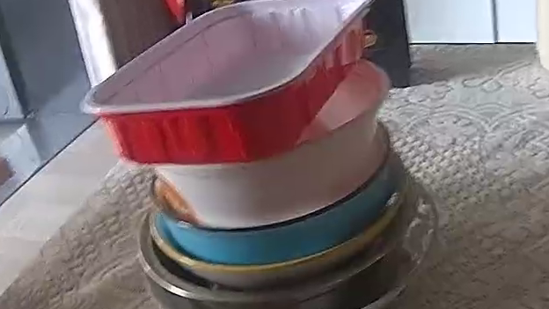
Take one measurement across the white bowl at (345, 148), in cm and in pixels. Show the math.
Actual size ≈ 11.8 cm
Opposite edges: (177, 218), (377, 117)
Apparent size = √((377 - 177)² + (218 - 117)²) = 224 px
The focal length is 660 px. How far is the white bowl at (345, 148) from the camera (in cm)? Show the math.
Depth = focal length × actual size / apparent size = 660 × 11.8 / 224 = 34.8 cm
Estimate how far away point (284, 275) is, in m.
0.339
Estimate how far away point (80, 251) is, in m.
0.493
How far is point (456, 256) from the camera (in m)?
0.435
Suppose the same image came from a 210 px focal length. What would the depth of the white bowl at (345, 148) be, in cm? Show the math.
Depth = focal length × actual size / apparent size = 210 × 11.8 / 224 = 11.1 cm
